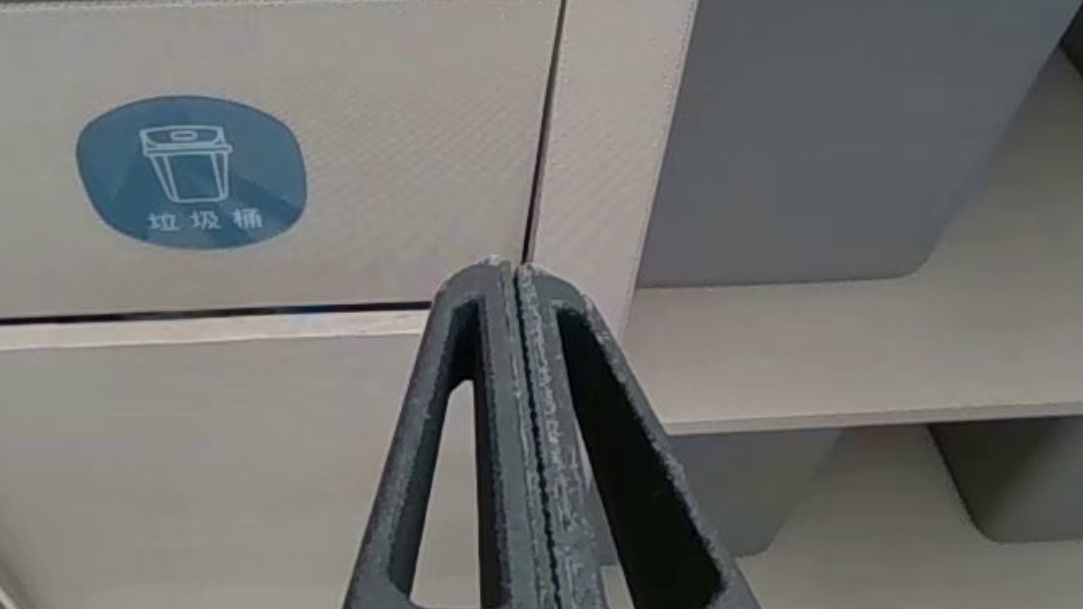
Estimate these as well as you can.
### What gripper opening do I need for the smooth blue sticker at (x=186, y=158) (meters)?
0.099 m

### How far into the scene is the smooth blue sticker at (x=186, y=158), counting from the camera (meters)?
0.464 m

